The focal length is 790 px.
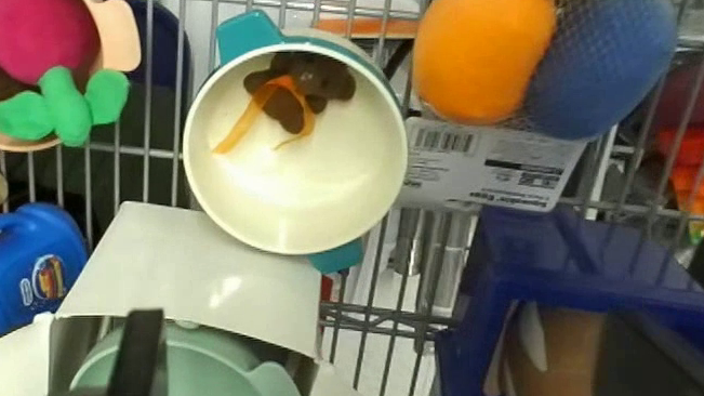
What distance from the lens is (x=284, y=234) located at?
472mm

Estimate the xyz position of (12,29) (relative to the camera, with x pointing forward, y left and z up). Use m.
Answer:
(0.411, 0.181, 0.091)

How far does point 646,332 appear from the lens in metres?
0.150

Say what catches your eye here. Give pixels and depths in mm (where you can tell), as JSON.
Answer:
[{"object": "strawberry plush toy", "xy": [40, 27], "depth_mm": 415}, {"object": "blue bottle", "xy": [17, 266], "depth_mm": 458}, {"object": "blue container", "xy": [635, 297]}, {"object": "cream pot", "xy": [300, 188], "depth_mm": 493}]

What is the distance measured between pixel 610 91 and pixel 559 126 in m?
0.032

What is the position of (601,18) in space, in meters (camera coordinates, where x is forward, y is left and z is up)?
(0.421, -0.121, 0.088)

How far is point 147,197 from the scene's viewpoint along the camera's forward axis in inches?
20.31

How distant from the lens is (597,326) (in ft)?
1.539

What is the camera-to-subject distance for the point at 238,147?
1.566 ft

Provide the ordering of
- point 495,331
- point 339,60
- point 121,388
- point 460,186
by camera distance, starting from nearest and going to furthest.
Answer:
point 121,388 < point 495,331 < point 339,60 < point 460,186

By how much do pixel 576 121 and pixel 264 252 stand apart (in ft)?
0.617

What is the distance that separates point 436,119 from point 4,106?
0.237 metres

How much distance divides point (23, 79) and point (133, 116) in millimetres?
100

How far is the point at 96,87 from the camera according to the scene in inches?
16.54

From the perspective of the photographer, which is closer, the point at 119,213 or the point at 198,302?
the point at 198,302

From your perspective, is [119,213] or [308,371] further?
[119,213]

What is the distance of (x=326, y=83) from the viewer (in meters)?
0.454

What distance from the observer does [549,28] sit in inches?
16.79
